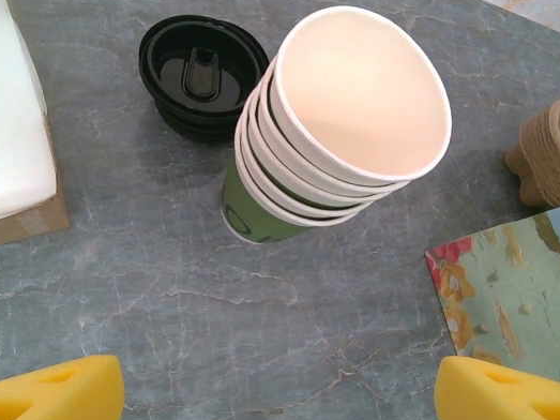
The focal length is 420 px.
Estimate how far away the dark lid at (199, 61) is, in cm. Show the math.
Physical size: about 8.6 cm
Edges: (169, 124), (220, 20)
Size in pixels = sqrt((220 - 169)^2 + (124 - 20)^2) = 116 px
Depth = focal length * physical size / size in pixels = 420 * 8.6 / 116 = 31.1 cm
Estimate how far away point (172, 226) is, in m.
0.317
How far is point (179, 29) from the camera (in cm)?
30.1
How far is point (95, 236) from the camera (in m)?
0.297
